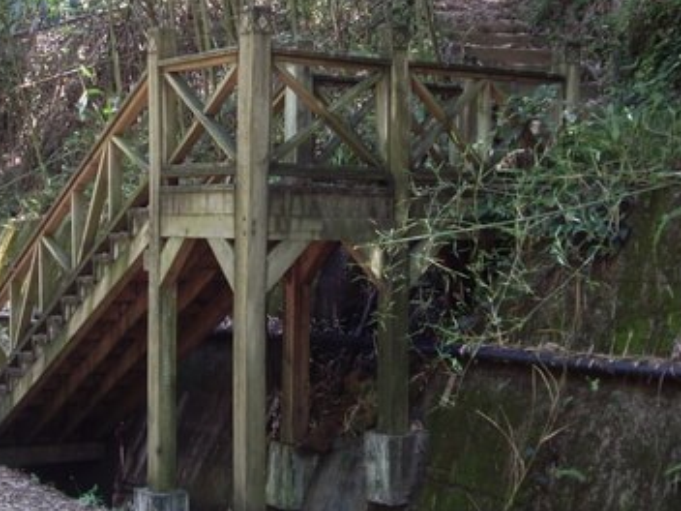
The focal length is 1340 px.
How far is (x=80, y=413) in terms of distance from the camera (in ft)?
29.3

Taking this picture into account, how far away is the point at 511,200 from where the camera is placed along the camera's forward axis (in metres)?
6.43

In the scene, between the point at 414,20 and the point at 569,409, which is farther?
the point at 414,20

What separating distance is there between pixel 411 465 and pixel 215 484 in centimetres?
187

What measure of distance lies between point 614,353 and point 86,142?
21.2 feet

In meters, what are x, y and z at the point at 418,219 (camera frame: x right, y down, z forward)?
(0.37, -0.17, 6.46)

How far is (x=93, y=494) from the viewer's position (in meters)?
8.43

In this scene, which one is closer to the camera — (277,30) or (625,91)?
(625,91)

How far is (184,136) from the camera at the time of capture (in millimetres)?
6762

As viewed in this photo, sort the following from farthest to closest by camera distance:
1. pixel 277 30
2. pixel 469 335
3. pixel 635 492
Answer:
pixel 277 30 > pixel 469 335 > pixel 635 492

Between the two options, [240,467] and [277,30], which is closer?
[240,467]

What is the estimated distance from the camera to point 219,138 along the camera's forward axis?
20.6 feet

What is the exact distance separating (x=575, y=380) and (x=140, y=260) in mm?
2473

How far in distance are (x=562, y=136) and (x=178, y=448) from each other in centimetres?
331

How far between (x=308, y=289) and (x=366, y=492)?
1.17m

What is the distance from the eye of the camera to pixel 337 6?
8688 mm

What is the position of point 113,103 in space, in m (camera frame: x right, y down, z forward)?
(-1.91, -1.28, 11.15)

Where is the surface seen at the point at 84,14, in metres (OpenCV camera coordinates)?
(-2.23, -2.09, 11.47)

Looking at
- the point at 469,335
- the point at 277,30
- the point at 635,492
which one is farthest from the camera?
the point at 277,30

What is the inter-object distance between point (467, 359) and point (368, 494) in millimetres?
803

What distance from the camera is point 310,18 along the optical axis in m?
9.00

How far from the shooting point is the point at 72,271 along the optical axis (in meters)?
7.61

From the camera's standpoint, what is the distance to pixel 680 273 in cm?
575
